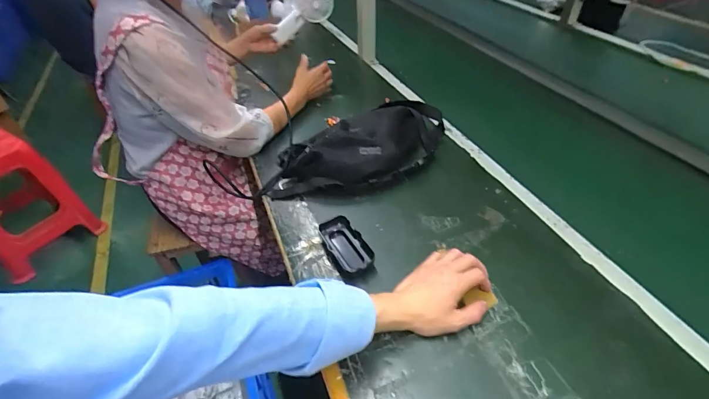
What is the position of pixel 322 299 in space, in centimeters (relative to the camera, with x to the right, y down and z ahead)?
(-3.4, 10.5, 39.5)

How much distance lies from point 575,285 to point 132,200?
1832 mm

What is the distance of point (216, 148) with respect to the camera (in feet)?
2.422

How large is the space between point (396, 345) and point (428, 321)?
0.053 metres

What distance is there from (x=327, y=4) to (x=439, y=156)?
45.5 cm

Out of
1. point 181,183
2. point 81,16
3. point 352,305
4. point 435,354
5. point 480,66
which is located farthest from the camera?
point 480,66

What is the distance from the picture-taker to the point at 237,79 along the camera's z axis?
0.965 metres

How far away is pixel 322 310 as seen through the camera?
0.380 m

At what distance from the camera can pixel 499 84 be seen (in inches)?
41.37

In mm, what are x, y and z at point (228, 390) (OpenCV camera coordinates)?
(-343, 521, 1028)

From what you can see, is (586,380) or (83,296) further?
(586,380)

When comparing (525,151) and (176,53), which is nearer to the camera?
(176,53)

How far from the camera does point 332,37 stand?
1154 millimetres

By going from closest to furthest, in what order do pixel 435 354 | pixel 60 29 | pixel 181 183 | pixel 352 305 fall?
pixel 352 305 → pixel 435 354 → pixel 60 29 → pixel 181 183

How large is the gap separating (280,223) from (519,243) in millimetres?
386

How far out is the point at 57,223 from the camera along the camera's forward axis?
4.647ft

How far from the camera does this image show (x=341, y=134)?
708mm

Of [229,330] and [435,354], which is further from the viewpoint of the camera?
[435,354]

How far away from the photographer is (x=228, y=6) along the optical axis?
1264 millimetres

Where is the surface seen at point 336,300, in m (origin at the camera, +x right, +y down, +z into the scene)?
(-0.019, 0.110, 0.410)

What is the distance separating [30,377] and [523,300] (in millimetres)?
512

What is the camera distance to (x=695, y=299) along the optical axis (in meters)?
0.790

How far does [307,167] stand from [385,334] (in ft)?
1.133
